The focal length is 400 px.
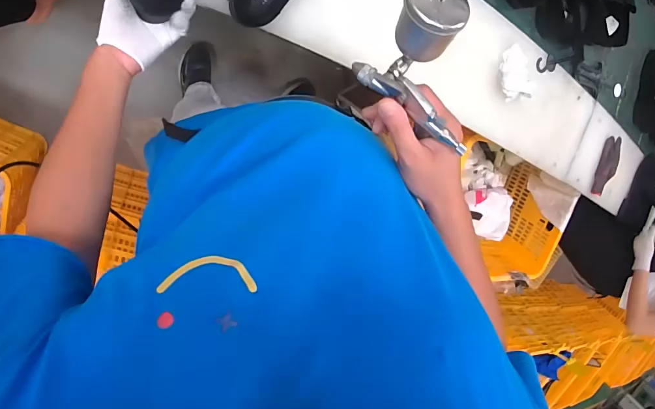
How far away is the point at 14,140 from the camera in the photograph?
928mm

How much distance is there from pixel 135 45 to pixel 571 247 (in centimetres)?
141.3

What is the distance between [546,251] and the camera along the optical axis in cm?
125.8

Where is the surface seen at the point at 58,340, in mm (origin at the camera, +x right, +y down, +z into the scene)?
(-145, 81, 175)

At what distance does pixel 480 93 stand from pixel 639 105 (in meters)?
0.80

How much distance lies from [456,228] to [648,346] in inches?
116.08

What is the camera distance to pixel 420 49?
1.068 feet

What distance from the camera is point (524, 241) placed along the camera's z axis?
1.35m

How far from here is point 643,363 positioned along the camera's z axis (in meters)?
2.12

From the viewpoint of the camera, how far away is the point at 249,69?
4.111 ft

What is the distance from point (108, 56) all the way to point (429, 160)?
0.37m

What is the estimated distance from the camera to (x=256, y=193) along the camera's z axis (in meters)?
0.28

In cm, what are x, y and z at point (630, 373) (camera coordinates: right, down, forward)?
(216.6, 128.7, 205.7)

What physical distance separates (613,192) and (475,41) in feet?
2.44

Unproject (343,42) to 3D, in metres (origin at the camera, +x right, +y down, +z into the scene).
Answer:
(0.026, -0.250, 0.584)

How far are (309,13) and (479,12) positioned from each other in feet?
1.12

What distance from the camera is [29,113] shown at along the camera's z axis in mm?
1209

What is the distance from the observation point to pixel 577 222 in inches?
46.38
